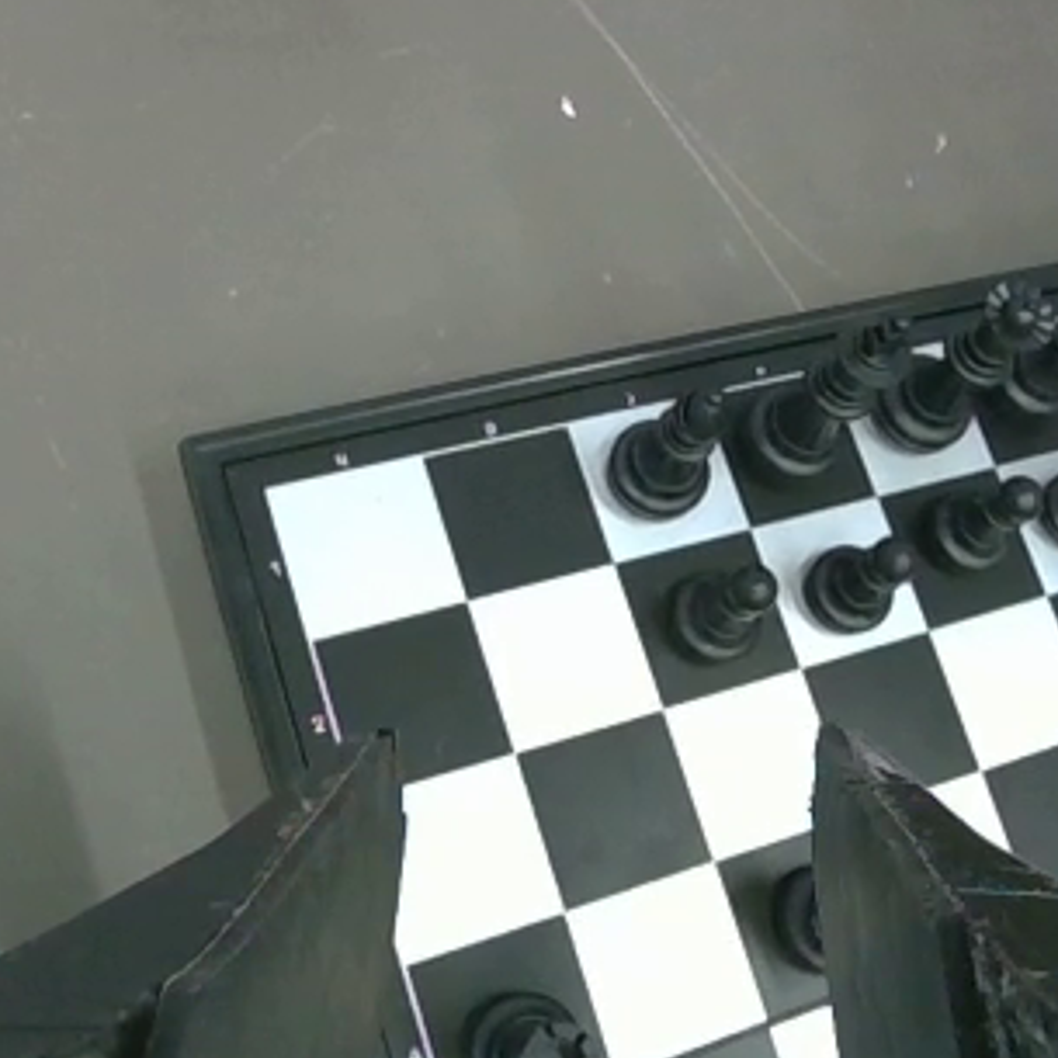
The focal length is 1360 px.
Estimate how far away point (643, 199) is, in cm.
36.7
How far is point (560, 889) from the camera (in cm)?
28.9
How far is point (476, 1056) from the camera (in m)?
0.272
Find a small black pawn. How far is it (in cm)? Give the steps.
Position in the image: (848, 587)
Edge pixels: (807, 595), (906, 580)
Size in pixels = √((906 - 807)² + (595 - 580)²) = 100 px
Real size ≈ 2.3 cm
Distance from the camera = focal length × real size / size in pixels = 1360 × 2.3 / 100 = 31.3 cm
